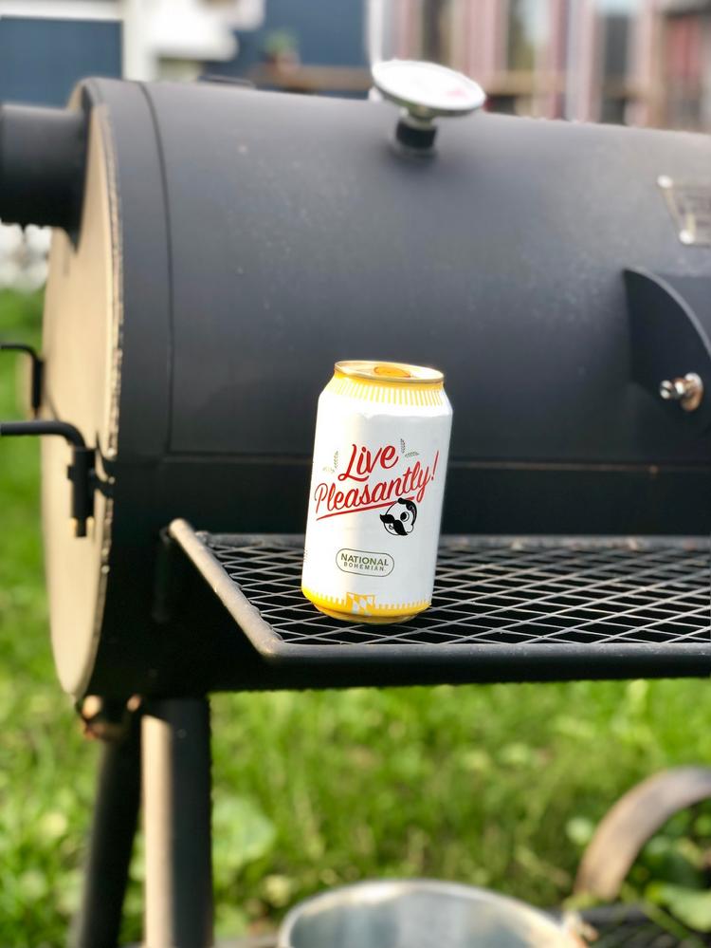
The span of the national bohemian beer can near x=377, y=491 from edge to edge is 6.3 centimeters.
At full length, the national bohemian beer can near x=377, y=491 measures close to 12.4 centimeters.
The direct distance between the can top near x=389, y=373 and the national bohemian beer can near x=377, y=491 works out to 6.6 centimeters.
